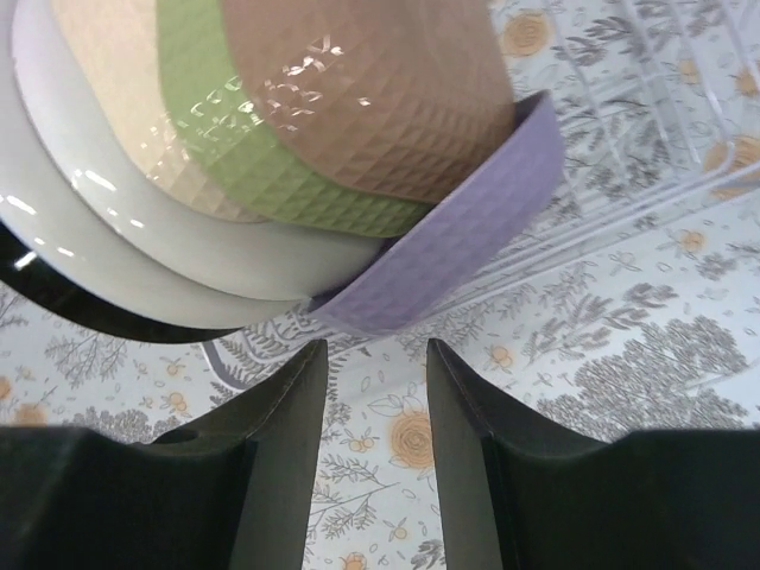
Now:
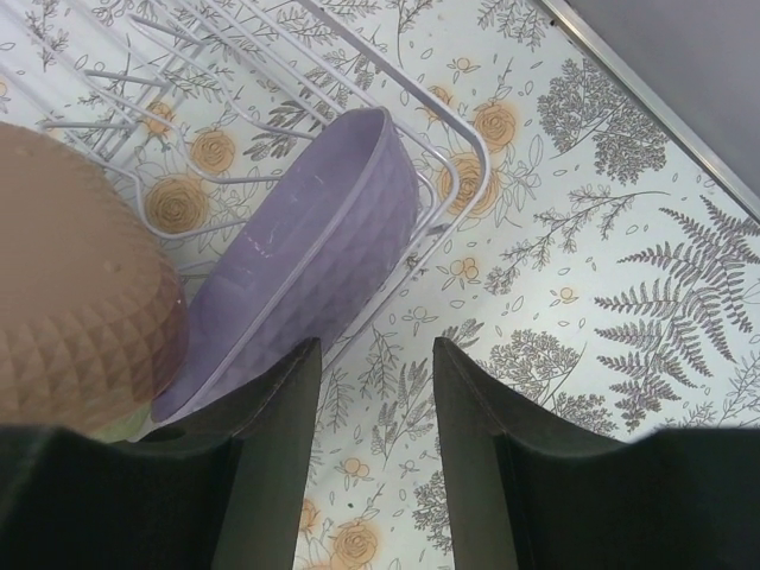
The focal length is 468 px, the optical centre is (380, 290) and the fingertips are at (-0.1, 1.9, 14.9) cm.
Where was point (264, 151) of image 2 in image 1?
[570, 54]
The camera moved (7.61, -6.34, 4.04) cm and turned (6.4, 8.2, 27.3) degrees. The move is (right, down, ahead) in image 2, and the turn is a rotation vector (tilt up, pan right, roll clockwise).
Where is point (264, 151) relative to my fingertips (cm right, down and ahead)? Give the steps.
Match in image 1: (570, 54)
Lens distortion: small
With the camera's turn undone = (570, 54) rotated by (-6.4, -8.2, -27.3) degrees = (385, 80)
Shift in x = 385 - 264 = 121 px
Pixels from centre = 385 - 380 = 5 px
Depth = (focal length * move right - pixels from centre * move ahead) / shift = (468 * 7.61 - 5 * 4.04) / 121 = (3561.48 - 20.2) / 121 = 3541.28 / 121 = 29.3 cm
Right of the camera = (x - centre x) * depth / focal length = (264 - 380) * 29.3 / 468 = -7.3 cm
Down from the camera = (y - centre y) * depth / focal length = (151 - 290) * 29.3 / 468 = -8.7 cm
From the fingertips = (right, down, depth) - fingertips = (-7.3, -8.7, 29.3) - (-0.1, 1.9, 14.9) = (-7.2, -10.6, 14.4) cm
Between the fingers? no
